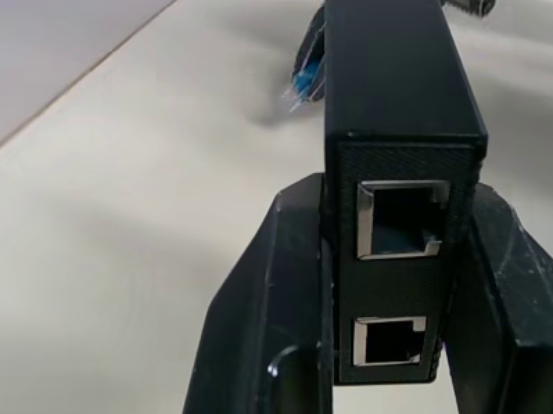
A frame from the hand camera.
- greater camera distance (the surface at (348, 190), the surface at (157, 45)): the surface at (157, 45)
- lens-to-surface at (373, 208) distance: 7 cm
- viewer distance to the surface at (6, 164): 26 cm
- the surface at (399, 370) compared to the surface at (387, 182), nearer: the surface at (387, 182)
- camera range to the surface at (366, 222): 7 cm
